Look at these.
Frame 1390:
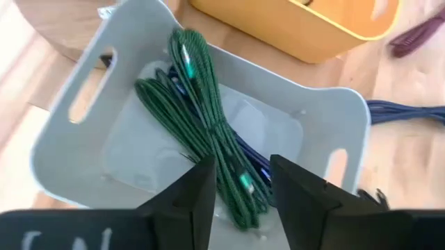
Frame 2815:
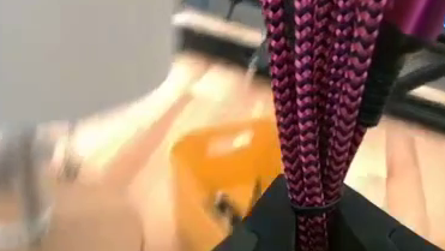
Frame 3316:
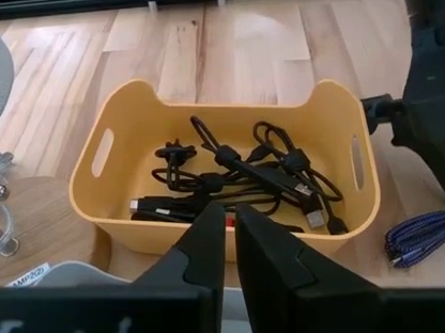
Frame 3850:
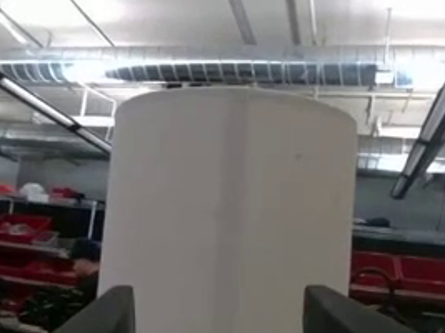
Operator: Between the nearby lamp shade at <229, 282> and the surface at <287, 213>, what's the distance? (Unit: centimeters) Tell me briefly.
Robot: Just about 4.8 cm.
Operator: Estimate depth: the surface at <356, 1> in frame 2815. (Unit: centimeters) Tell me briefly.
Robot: Around 7.0 cm.
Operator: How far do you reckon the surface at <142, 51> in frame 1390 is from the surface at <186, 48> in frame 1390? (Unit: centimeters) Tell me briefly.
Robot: 5.0 cm
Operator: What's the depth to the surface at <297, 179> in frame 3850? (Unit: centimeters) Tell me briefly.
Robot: Looks like 29.4 cm.
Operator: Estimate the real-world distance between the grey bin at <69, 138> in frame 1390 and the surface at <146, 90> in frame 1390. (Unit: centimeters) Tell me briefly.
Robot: ~7.1 cm
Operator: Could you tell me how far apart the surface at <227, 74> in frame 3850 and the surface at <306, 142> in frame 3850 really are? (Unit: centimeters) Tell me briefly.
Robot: Looks like 375.4 cm.
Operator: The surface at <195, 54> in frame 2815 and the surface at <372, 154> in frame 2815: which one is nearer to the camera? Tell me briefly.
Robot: The surface at <372, 154> in frame 2815 is closer to the camera.
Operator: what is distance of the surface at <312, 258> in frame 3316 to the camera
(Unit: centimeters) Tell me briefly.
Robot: Roughly 7.1 cm.
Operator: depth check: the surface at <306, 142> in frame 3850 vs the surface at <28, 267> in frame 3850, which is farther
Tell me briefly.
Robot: Looks like the surface at <28, 267> in frame 3850.
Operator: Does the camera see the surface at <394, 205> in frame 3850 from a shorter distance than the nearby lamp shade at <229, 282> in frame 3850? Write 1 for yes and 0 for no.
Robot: 0
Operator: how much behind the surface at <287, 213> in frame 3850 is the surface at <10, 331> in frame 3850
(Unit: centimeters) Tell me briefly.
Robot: 187.9 cm.
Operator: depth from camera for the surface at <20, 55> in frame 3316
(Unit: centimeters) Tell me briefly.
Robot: Depth: 48.7 cm.
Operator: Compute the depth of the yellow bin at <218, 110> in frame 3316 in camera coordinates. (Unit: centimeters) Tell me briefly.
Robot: The yellow bin at <218, 110> in frame 3316 sits about 31.7 cm away.
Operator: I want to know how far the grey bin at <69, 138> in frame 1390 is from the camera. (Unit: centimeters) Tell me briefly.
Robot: 15.3 cm, roughly.
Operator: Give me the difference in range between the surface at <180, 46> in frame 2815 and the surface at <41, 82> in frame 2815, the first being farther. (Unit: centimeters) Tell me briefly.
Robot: Around 57.4 cm, I think.
